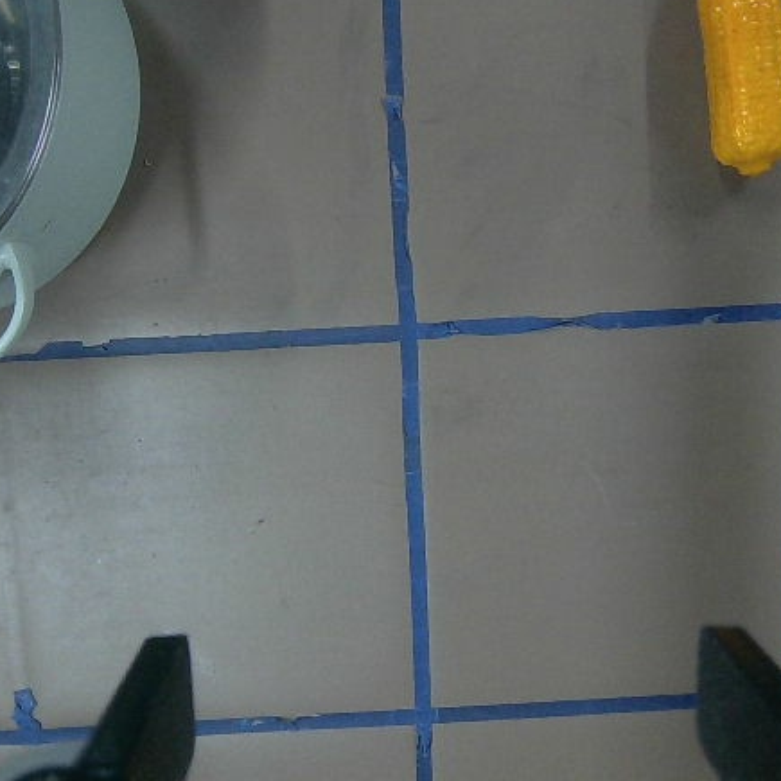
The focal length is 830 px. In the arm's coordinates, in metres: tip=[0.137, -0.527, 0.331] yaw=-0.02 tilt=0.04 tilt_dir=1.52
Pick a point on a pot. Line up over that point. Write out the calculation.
Pot: at (85, 119)
Going straight down, the gripper lands at: (399, 420)
Offset right in the picture ≈ -0.138 m
Offset up in the picture ≈ 0.152 m
Picture right, in the arm's axes = (cos(yaw), sin(yaw)) = (cos(-0.02), sin(-0.02)) = (1.000, -0.020)
Picture up, in the arm's axes = (-sin(yaw), cos(yaw)) = (0.020, 1.000)
Move = offset right × picture right + offset up × picture up = -0.138 × (1.000, -0.020) + 0.152 × (0.020, 1.000) = (-0.135, 0.155) m
Target = tip + move = (0.137, -0.527) + (-0.135, 0.155) = (0.002, -0.372) m
Distance to move = √((-0.135)² + 0.155²) = 0.206 m
Lined up before the move (within 0.02 m)? 0.206 ≥ 0.02, so no
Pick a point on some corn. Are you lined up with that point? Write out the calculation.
Corn: at (747, 43)
Going straight down, the gripper lands at: (399, 420)
Offset right in the picture ≈ 0.183 m
Offset up in the picture ≈ 0.200 m
Picture right, in the arm's axes = (cos(yaw), sin(yaw)) = (cos(-0.02), sin(-0.02)) = (1.000, -0.020)
Picture up, in the arm's axes = (-sin(yaw), cos(yaw)) = (0.020, 1.000)
Move = offset right × picture right + offset up × picture up = 0.183 × (1.000, -0.020) + 0.200 × (0.020, 1.000) = (0.187, 0.196) m
Target = tip + move = (0.137, -0.527) + (0.187, 0.196) = (0.324, -0.331) m
Distance to move = √(0.187² + 0.196²) = 0.271 m
Lined up (within 0.02 m)? 0.271 ≥ 0.02, so no
